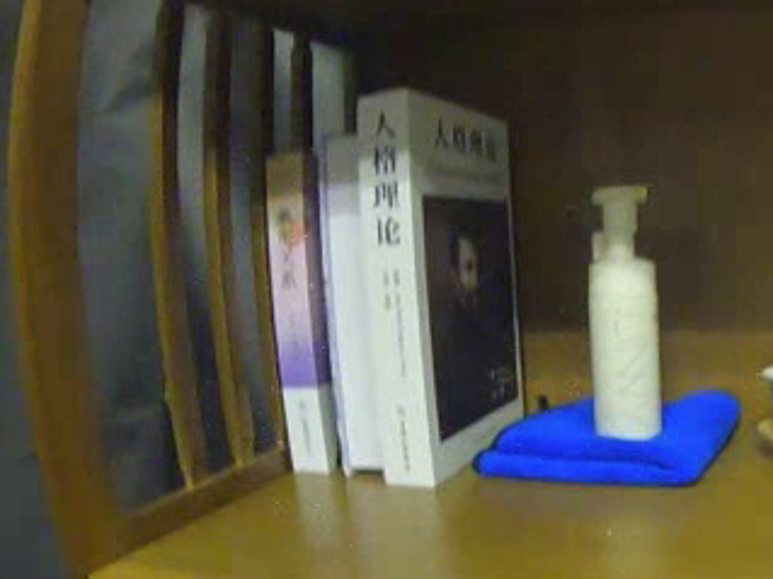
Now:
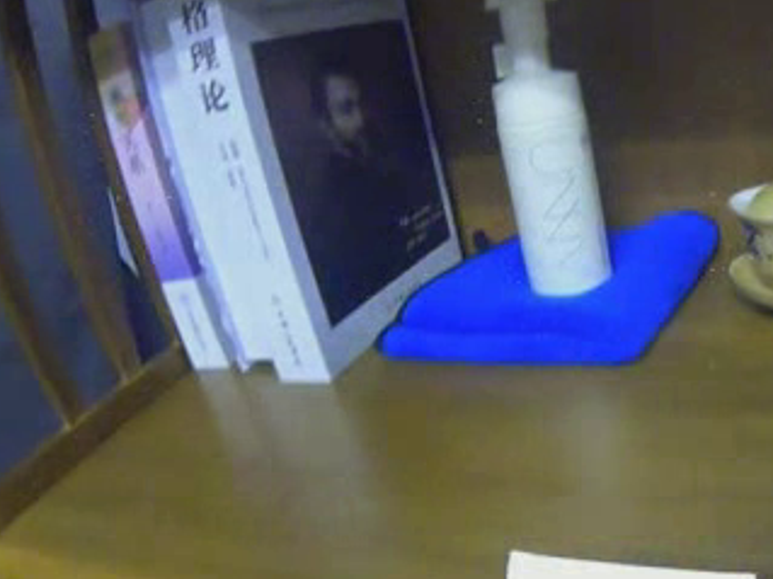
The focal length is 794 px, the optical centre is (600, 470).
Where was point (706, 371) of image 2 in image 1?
[741, 496]
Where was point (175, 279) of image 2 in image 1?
[298, 387]
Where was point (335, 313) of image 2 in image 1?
[444, 432]
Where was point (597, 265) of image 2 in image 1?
[653, 419]
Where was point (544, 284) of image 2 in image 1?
[611, 430]
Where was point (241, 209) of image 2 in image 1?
[389, 329]
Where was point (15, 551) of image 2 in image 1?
[139, 570]
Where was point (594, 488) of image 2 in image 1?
[676, 549]
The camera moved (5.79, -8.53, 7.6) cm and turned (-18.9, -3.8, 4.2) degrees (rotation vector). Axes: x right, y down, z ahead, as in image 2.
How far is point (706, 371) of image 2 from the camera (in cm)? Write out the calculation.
Match in image 1: (741, 496)
Lens distortion: too large to triangulate
Estimated depth: about 32.5 cm
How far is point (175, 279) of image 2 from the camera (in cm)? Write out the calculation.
Match in image 1: (298, 387)
Lens distortion: too large to triangulate
Estimated depth: about 37.8 cm
